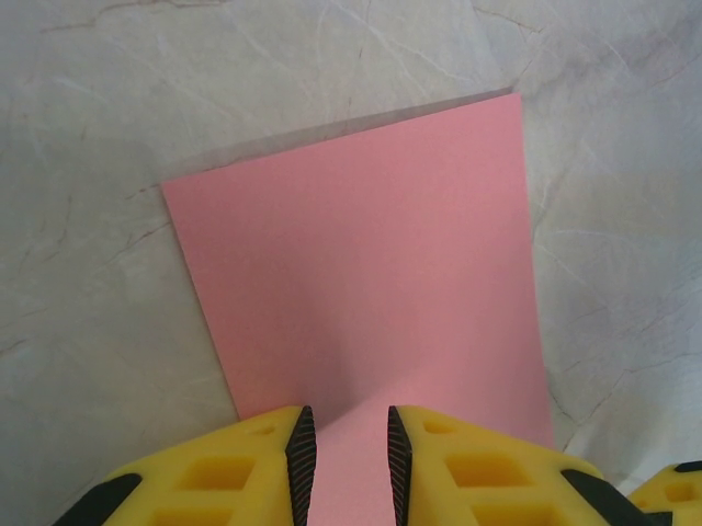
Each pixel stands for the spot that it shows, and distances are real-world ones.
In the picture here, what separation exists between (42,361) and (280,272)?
4.2cm

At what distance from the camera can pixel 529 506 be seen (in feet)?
0.186

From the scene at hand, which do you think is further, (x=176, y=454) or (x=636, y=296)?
(x=636, y=296)

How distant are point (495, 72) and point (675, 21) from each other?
0.105 metres

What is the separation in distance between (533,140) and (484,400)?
3.04 inches

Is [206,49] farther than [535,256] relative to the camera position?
No

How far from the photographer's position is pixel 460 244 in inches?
4.43

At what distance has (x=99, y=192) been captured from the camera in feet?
0.220

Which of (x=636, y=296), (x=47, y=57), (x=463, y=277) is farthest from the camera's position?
(x=636, y=296)

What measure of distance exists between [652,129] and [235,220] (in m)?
0.165

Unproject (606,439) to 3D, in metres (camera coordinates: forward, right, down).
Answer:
(0.173, 0.106, 0.071)

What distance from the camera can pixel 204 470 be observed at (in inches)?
2.77

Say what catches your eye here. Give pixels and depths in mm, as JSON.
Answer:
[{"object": "marble table", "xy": [88, 132], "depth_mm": 65}, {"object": "pink paper", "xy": [362, 263], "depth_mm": 96}]

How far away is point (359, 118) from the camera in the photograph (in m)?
0.091

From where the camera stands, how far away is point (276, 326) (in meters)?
0.087

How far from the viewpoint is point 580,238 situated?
144 mm

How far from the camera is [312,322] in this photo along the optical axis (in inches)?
3.59

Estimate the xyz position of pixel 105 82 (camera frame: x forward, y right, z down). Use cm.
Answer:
(6.6, -3.7, -2.8)
